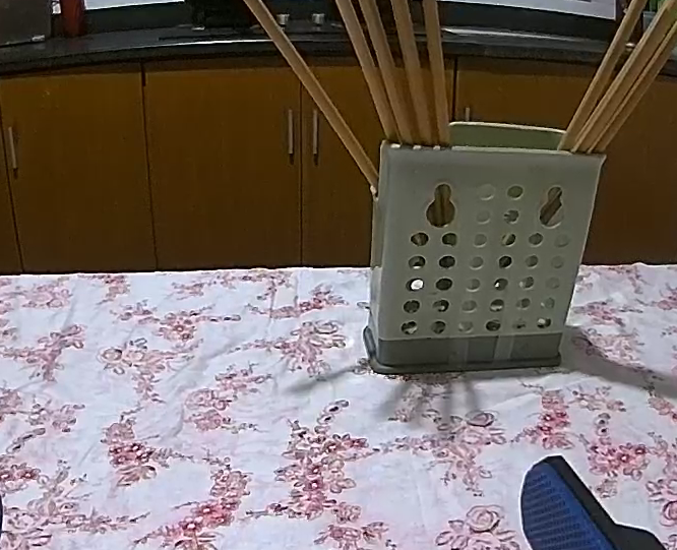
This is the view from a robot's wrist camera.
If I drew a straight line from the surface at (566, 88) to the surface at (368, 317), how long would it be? 131.9 cm.
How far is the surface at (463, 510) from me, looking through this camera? 27.8 cm.
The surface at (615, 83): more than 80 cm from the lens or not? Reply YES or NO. NO.
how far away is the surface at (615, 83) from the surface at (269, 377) 26.7 cm.
